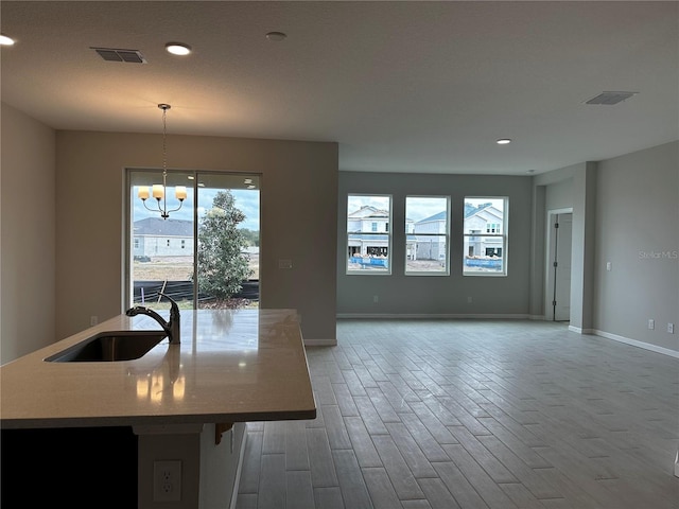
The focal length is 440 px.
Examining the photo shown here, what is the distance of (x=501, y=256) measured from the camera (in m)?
8.72

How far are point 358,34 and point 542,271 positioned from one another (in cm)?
709

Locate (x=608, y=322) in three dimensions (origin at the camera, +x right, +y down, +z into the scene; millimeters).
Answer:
(4096, 1042, 6656)

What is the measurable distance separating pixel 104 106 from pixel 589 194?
6836 millimetres

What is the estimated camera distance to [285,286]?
19.2ft

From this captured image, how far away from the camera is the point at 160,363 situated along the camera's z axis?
64.1 inches

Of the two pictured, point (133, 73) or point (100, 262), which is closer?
point (133, 73)

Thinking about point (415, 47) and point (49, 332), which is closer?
point (415, 47)

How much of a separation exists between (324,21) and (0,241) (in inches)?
153

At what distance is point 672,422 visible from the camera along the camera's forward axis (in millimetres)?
3381

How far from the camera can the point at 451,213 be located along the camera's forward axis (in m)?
8.55

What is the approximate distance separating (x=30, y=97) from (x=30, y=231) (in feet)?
4.98

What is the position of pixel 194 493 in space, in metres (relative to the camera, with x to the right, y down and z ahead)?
(-0.44, 0.72, 1.32)

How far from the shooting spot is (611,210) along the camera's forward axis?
260 inches

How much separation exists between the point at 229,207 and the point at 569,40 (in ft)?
14.0

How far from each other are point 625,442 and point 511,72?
2816mm

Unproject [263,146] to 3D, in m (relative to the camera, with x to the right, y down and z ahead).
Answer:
(-1.01, -1.43, 5.79)

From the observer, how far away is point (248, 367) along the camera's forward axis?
1576 millimetres

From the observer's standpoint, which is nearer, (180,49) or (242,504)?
(242,504)

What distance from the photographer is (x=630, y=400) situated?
3.88 meters

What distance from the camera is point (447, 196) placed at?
8.55 metres

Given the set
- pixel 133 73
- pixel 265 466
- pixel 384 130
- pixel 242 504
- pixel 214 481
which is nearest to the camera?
pixel 214 481

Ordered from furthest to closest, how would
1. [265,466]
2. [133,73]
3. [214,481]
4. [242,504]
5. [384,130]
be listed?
[384,130] → [133,73] → [265,466] → [242,504] → [214,481]
